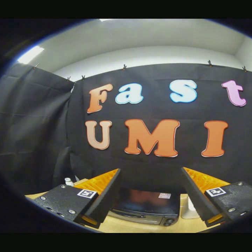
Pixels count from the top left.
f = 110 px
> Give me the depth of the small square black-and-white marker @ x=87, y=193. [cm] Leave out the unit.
7.6
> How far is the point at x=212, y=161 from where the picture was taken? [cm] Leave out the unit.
56.8
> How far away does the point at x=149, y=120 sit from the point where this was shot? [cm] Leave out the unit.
79.4
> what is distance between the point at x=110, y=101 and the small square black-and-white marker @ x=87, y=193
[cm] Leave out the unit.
96.0
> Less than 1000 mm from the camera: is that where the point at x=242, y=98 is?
Yep.
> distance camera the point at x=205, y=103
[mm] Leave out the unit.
617
